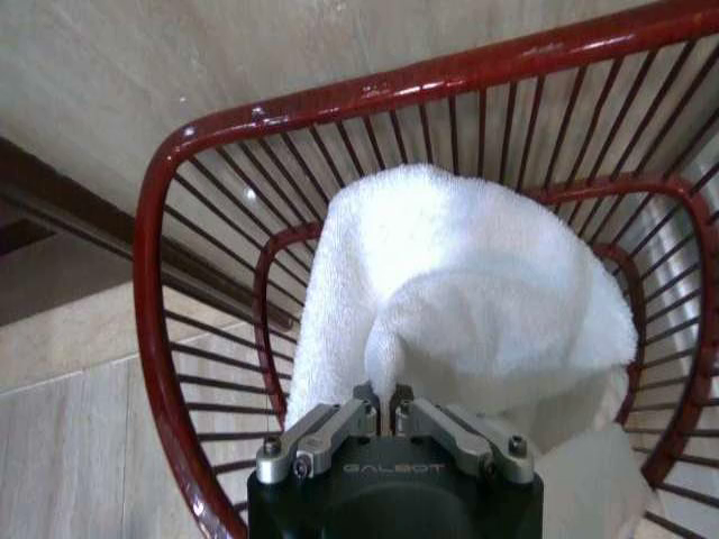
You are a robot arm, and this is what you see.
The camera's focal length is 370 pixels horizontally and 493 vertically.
Who's farther from the camera here, the point at (622, 173) or the point at (137, 471)?

the point at (137, 471)

Camera distance of the point at (7, 457)?

0.824 m

The point at (117, 390) — depth?

0.797 m

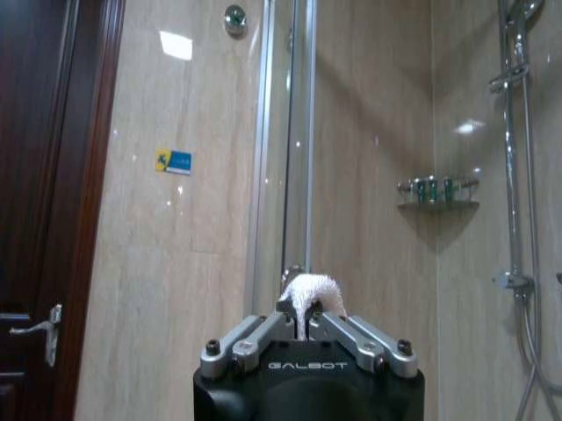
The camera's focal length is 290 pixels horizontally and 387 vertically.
Who's farther from the camera here, the point at (198, 215) or the point at (319, 153)?

the point at (319, 153)

Camera distance of the shower rail at (514, 149)?

1.040 m

The point at (346, 286) — depth?

1.196 m

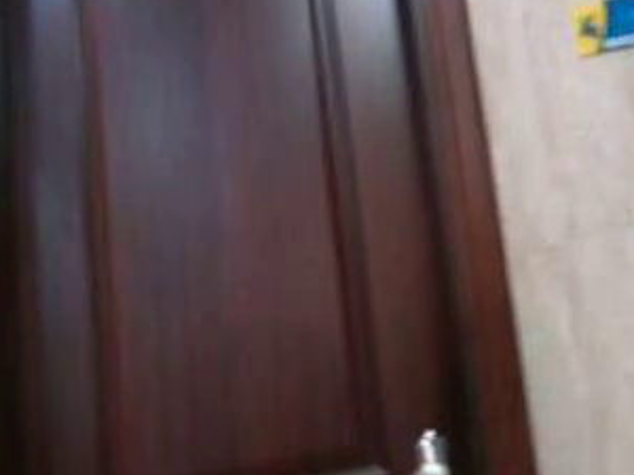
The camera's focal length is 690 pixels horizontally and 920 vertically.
Camera distance of the dark wooden door at (222, 260)?

1.150 m

The point at (157, 224) — depth?

1.169 m

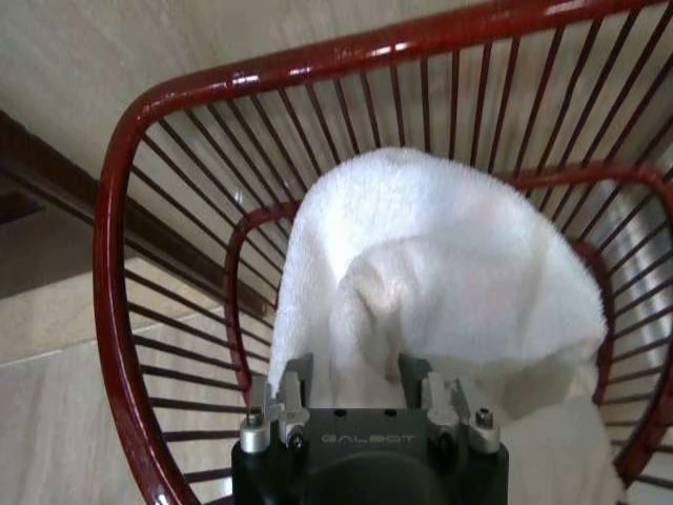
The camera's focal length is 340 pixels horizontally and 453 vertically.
Camera distance of the point at (304, 140)?

0.290 m

The point at (570, 145) — depth?

0.277 m

